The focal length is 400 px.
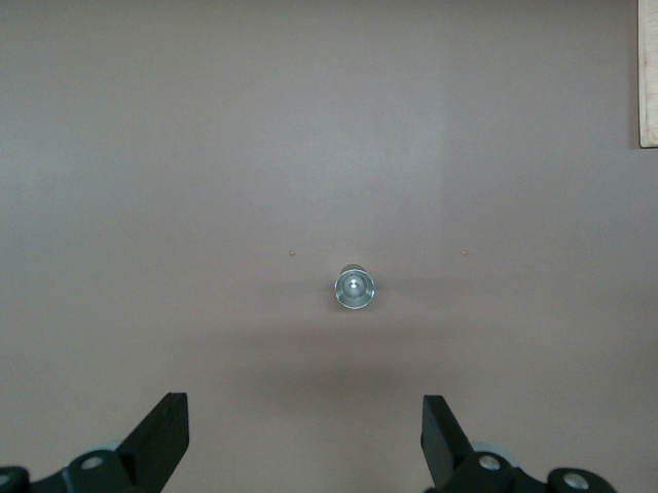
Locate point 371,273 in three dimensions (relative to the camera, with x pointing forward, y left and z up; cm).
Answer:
(59.5, -5.9, -3.4)

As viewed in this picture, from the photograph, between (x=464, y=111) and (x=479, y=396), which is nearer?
(x=464, y=111)

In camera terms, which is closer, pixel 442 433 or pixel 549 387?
pixel 442 433

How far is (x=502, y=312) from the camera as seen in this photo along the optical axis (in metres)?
0.597

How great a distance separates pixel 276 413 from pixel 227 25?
0.583m

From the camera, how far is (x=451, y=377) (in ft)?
1.997

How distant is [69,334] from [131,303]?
11.2 cm

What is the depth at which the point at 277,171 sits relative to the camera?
0.583m

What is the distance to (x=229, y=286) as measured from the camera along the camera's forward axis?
60.2 centimetres

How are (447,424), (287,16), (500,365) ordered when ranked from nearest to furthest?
(447,424), (287,16), (500,365)

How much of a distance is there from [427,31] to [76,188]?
56.2 centimetres

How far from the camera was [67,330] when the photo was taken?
2.016 feet

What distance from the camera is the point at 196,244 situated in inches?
23.50

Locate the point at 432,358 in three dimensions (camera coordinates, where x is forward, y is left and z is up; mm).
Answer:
(607, -153, -165)

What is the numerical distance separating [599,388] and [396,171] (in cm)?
45.7

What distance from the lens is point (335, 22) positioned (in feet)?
1.841

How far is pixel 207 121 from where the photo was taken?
0.579 m
